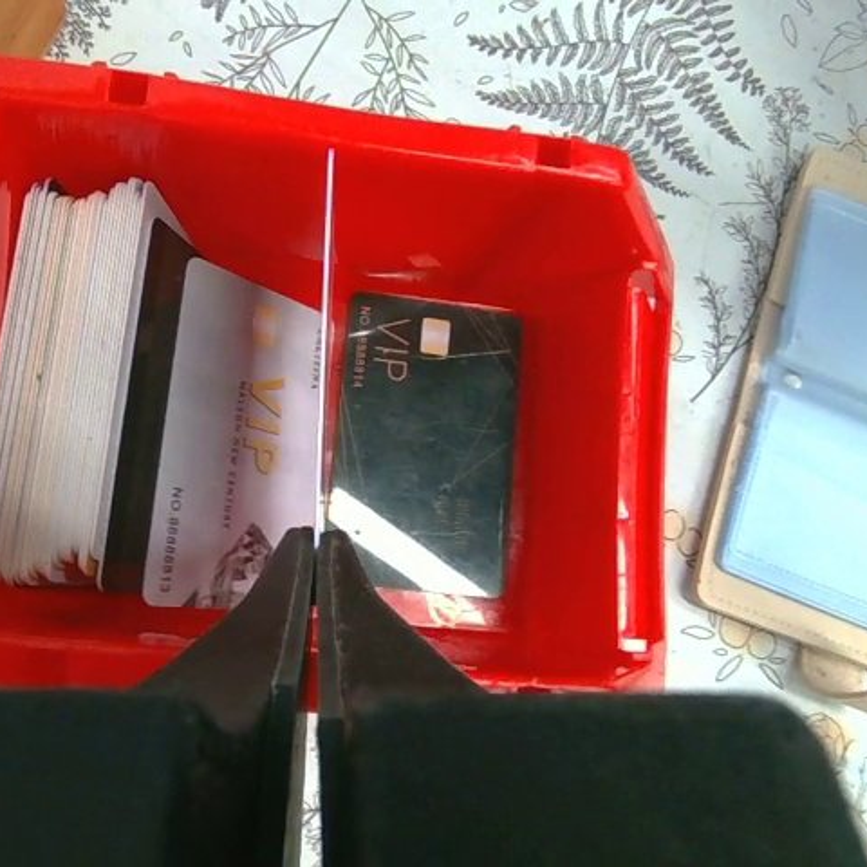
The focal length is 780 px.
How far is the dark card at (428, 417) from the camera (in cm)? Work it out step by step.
Real size: about 8.5 cm
Edges: (412, 588), (439, 302)
Size in the image = sqrt((439 - 412)^2 + (588 - 302)^2) = 287 px
Depth = focal length * real size / size in the image = 780 * 8.5 / 287 = 23.1 cm
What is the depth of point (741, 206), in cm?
26.0
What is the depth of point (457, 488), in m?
0.227
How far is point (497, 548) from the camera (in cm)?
22.5
